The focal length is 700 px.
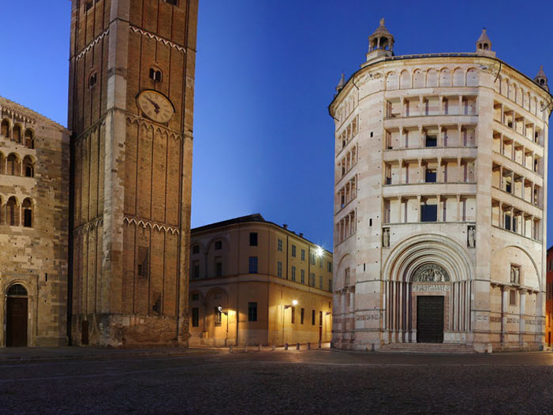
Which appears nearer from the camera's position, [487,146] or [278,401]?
[278,401]

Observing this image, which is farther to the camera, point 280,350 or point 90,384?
point 280,350

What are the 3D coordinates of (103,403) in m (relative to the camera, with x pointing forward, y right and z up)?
(12.20, -3.04, -3.46)

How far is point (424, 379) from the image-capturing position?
18609 millimetres

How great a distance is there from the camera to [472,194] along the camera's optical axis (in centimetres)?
4465

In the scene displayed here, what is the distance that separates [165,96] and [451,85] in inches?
720

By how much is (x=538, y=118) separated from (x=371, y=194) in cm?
1455

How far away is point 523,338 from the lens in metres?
47.4

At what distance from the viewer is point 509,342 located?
1803 inches

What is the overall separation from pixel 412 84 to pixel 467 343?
53.7ft

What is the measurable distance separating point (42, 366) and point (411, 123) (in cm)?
2921

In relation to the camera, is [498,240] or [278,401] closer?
[278,401]

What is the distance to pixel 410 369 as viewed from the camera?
23124 millimetres

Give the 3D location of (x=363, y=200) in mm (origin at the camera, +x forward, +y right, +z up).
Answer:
(46679, 5553, 452)

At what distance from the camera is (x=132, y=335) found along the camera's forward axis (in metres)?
40.2

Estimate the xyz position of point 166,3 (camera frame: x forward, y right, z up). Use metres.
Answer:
(45.85, -7.32, 13.55)

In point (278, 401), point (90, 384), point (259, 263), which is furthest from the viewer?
point (259, 263)

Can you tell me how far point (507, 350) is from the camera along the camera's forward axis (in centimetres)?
4501

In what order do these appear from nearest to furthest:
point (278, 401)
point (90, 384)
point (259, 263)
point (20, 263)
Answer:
1. point (278, 401)
2. point (90, 384)
3. point (20, 263)
4. point (259, 263)

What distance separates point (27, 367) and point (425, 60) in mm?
32313

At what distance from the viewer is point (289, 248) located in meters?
69.6

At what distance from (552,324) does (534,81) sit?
23582 mm

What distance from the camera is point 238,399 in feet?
42.4
